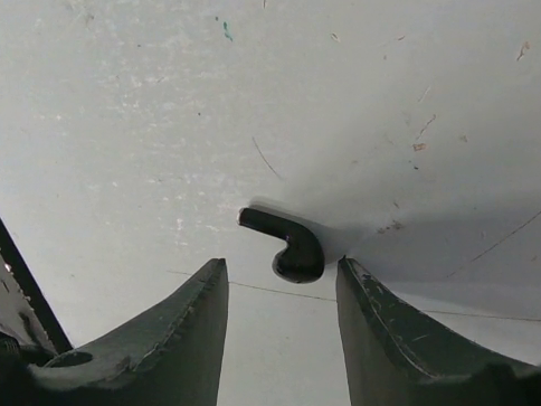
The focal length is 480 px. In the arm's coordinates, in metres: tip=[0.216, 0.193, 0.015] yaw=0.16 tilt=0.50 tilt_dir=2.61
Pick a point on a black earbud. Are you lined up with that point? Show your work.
Black earbud: at (299, 261)
Spot straight below the gripper: (288, 260)
Offset right in the image ≈ 0.004 m
Offset up in the image ≈ 0.001 m
Image right, in the arm's axes = (cos(yaw), sin(yaw)) = (cos(0.16), sin(0.16)) = (0.987, 0.159)
Image up, in the arm's axes = (-sin(yaw), cos(yaw)) = (-0.159, 0.987)
Move = offset right × image right + offset up × image up = 0.004 × (0.987, 0.159) + 0.001 × (-0.159, 0.987) = (0.004, 0.002) m
Target = tip + move = (0.216, 0.193) + (0.004, 0.002) = (0.220, 0.195) m
Length of the move = √(0.004² + 0.002²) = 0.004 m
Lined up (within 0.02 m)? 0.004 < 0.02, so yes
